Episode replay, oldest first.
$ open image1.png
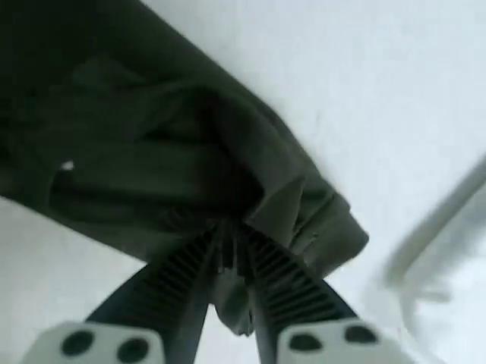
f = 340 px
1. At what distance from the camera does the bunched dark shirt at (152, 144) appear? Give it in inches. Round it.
6 in
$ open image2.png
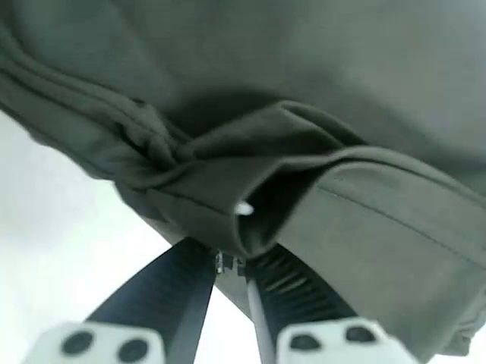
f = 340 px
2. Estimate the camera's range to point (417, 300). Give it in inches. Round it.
6 in
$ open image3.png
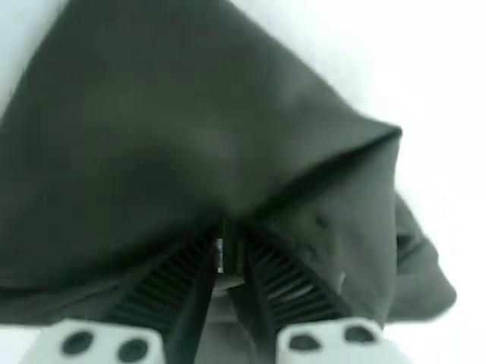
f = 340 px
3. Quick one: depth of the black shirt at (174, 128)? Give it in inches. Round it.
5 in
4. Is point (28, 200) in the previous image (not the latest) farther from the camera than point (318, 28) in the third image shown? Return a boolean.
True
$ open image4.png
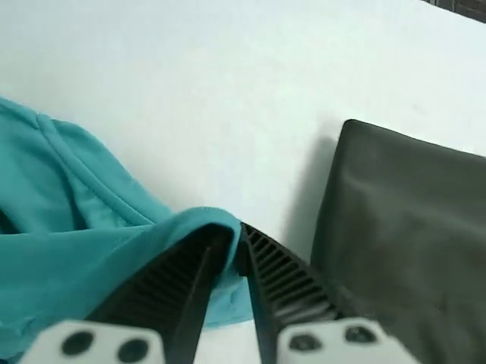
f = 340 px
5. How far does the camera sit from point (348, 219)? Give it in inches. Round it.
8 in
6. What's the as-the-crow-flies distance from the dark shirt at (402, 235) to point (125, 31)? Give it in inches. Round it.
10 in
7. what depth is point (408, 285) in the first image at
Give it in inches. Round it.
7 in
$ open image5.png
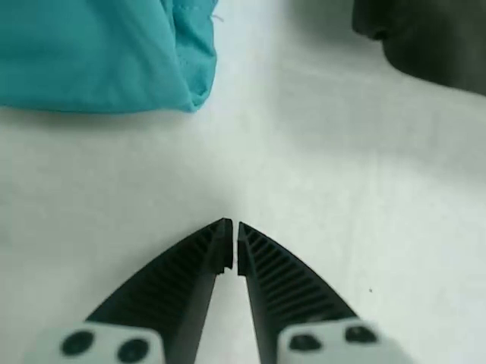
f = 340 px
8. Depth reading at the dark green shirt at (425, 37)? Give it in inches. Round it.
3 in
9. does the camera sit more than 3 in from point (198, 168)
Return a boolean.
True
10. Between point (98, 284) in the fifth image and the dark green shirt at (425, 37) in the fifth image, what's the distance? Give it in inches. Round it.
5 in
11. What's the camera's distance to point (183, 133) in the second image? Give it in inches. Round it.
5 in
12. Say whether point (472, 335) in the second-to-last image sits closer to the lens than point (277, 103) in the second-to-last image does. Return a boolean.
True
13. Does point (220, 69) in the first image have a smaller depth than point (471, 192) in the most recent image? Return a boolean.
False
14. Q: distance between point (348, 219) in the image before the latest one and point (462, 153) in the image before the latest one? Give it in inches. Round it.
4 in
